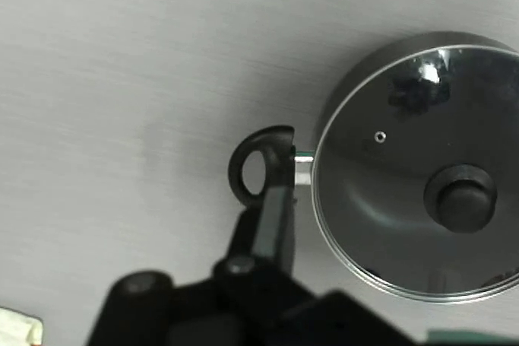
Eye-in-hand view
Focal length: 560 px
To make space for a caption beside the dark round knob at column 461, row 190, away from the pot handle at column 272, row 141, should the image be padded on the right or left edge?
right
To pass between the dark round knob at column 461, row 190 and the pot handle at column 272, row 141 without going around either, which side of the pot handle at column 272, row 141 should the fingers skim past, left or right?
right
